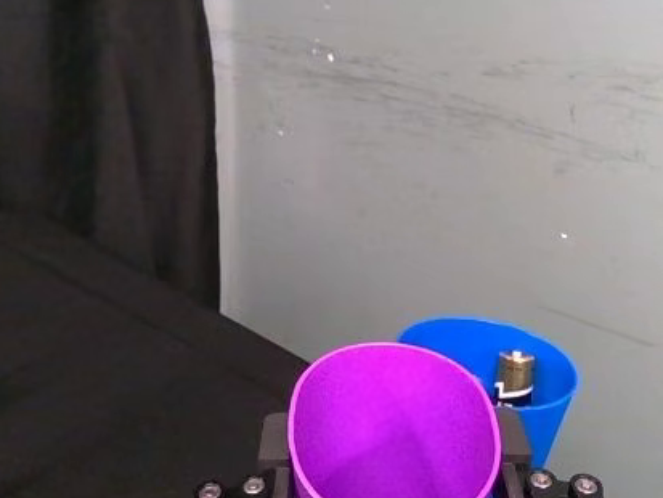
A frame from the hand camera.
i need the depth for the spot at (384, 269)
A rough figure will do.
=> 0.84 metres.
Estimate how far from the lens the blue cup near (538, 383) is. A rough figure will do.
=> 0.23 metres.
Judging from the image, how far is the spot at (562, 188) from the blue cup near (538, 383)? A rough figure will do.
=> 0.45 metres.
